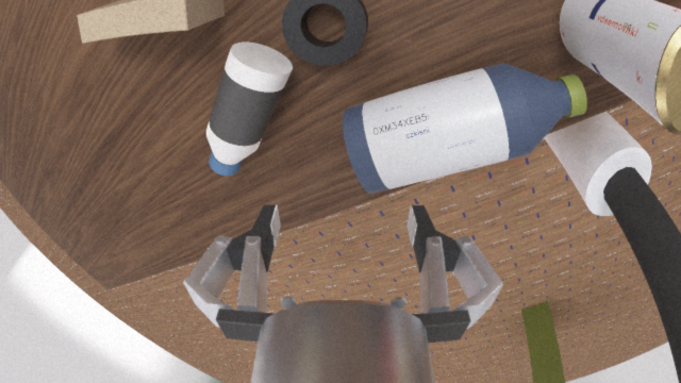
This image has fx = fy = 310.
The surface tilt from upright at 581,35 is 0 deg.
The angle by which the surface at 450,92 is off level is 68 deg.
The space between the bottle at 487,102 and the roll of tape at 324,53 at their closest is 0.034 meters.
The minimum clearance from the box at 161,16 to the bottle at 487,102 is 0.123 meters.
